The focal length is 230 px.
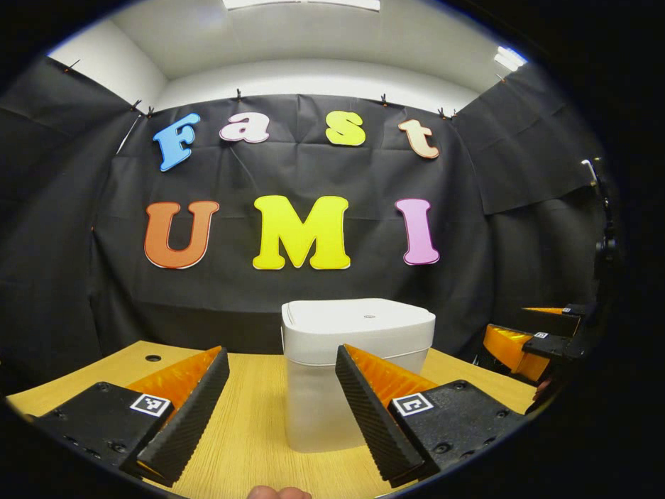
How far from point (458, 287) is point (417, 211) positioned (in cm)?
38.1

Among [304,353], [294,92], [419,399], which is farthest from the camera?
[294,92]

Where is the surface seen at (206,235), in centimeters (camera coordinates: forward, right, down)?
(69.8, -43.1, -6.0)

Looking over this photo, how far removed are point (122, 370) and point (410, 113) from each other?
1.749 metres

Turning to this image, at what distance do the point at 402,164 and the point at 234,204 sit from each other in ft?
2.424

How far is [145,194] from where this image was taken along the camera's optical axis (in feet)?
2.147

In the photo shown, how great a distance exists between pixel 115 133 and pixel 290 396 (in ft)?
4.111

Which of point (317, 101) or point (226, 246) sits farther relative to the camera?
point (317, 101)

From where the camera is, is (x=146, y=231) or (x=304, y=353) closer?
(x=304, y=353)

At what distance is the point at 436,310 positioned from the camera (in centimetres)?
83.8

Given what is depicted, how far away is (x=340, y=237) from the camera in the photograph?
798mm

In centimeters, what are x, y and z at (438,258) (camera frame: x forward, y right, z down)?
(86.9, 44.5, 3.6)

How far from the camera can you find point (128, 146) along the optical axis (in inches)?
23.93

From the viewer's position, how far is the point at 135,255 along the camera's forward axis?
599 mm

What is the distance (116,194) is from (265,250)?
0.683 metres

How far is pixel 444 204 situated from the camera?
0.913m

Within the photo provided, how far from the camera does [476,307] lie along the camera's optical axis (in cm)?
78.6

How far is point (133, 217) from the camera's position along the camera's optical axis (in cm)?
61.3

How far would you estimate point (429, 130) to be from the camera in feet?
3.292

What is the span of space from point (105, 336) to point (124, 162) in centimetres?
84.9

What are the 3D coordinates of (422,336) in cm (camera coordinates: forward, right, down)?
(23.1, 10.9, 11.0)

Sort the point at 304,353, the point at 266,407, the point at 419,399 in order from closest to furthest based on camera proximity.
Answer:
the point at 419,399
the point at 304,353
the point at 266,407

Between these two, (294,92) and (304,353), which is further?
(294,92)
